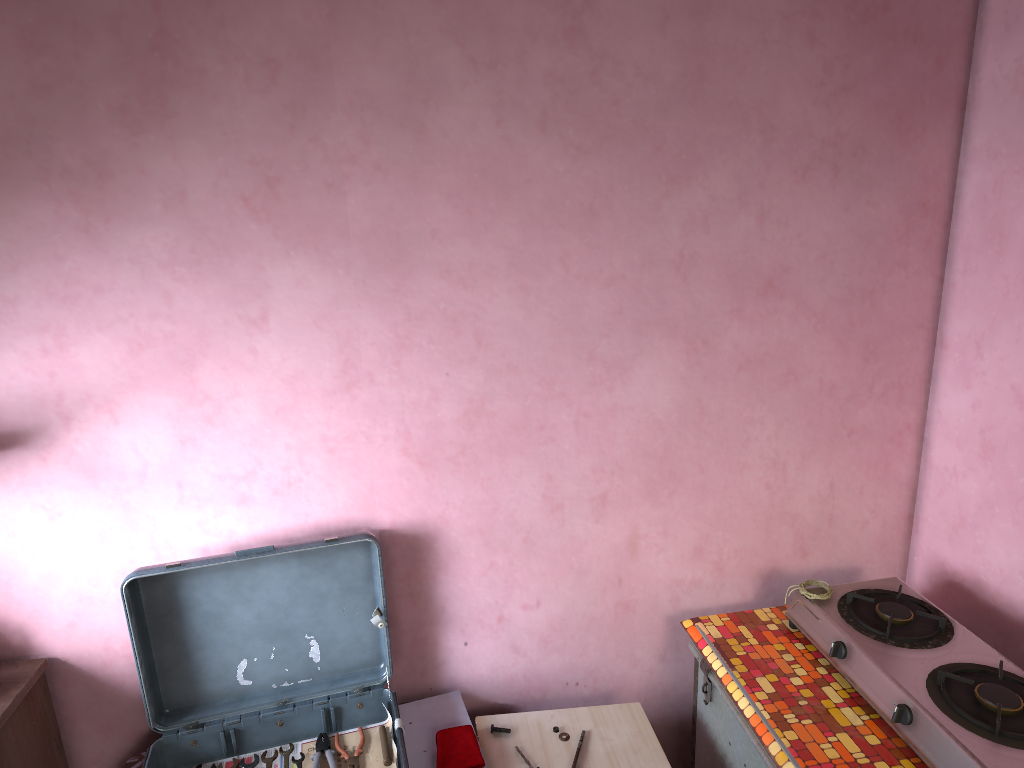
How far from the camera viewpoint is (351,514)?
5.111 ft

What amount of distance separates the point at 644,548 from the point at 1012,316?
3.172ft

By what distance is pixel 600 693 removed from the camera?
1794 mm

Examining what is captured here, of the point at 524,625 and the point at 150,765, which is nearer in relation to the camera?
the point at 150,765

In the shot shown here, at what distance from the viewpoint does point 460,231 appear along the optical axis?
143.7cm

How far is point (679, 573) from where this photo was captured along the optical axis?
174.0 centimetres

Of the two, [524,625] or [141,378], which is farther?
[524,625]

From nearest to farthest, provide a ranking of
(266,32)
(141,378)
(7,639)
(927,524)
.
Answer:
(266,32)
(141,378)
(7,639)
(927,524)

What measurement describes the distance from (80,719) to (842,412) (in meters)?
1.969

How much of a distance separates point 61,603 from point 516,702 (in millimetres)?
1096

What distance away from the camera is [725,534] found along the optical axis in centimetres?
173.2

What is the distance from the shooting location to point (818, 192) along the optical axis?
1542 mm

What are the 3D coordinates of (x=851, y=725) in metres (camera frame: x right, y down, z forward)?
(0.661, 0.665, 1.319)

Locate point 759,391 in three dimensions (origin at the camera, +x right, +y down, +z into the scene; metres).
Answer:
(0.601, 0.018, 1.645)

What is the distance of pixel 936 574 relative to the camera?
1.748 meters

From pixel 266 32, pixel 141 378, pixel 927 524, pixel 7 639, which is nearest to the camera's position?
pixel 266 32

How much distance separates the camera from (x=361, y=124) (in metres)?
1.354

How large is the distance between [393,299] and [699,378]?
737 millimetres

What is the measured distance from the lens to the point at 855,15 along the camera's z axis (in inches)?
57.31

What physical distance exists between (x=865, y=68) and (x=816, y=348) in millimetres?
627

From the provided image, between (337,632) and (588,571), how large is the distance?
62.2 centimetres

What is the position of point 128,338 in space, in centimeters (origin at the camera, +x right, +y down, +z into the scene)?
(-78.4, -9.3, 138.5)

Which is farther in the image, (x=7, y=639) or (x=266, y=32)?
(x=7, y=639)
